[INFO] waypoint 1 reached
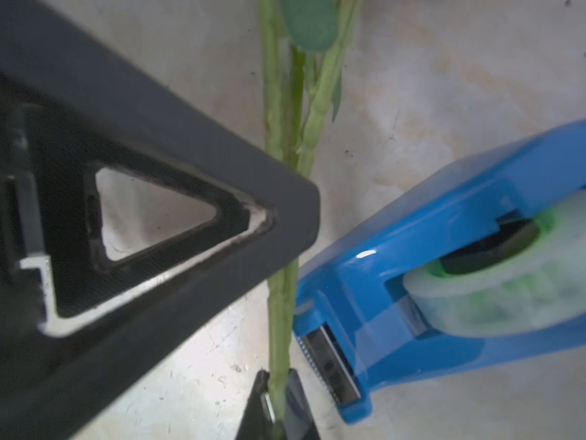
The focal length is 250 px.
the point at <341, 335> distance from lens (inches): 3
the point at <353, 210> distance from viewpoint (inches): 5
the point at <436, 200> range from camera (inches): 3
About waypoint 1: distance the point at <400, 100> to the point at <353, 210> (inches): 2
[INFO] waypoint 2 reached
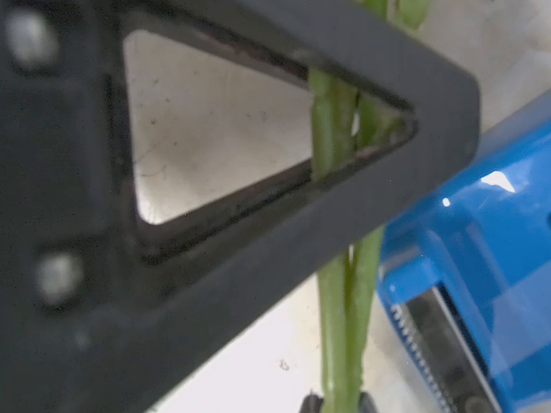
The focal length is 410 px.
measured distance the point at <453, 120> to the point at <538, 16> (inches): 2
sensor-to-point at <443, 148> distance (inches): 3
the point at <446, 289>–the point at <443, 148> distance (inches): 1
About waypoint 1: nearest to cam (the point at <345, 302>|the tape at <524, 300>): tape at <524, 300>
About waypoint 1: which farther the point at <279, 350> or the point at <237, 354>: point at <237, 354>
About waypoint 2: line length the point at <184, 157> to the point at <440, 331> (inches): 3
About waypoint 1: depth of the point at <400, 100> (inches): 5
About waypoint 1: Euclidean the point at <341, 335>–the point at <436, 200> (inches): 2
